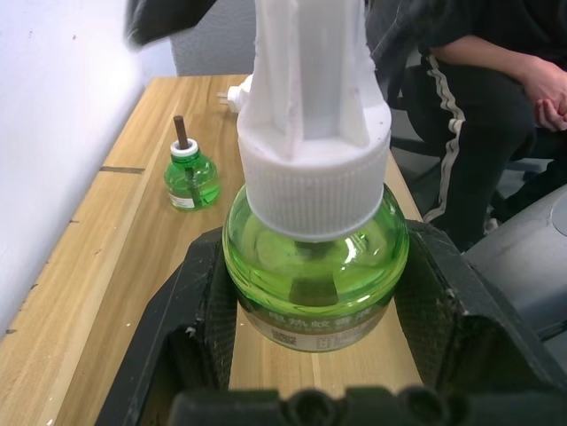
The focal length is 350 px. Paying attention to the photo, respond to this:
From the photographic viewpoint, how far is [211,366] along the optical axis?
65 mm

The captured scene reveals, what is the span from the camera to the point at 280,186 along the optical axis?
0.197ft

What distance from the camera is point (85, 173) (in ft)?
1.100

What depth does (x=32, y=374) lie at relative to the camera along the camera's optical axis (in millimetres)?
192

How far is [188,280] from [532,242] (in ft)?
1.159

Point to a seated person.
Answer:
[495, 80]

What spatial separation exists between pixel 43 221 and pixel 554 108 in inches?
38.40

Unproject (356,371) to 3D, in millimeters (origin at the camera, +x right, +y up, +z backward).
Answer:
(39, -85, -187)

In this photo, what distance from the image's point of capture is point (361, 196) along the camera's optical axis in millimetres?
62

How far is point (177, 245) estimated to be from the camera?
0.261 m

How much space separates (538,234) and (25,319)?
41.3cm

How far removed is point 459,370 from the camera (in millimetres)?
65

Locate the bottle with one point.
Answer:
(314,266)

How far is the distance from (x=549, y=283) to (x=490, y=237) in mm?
77

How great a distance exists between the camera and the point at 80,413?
17.6 cm

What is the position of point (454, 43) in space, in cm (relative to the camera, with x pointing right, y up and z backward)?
(41.2, 40.6, -83.0)

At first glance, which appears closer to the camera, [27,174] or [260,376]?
[260,376]

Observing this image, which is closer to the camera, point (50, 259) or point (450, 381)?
point (450, 381)

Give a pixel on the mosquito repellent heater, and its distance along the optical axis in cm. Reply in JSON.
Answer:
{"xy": [236, 92], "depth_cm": 39.0}

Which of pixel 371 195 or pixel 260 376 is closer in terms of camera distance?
pixel 371 195
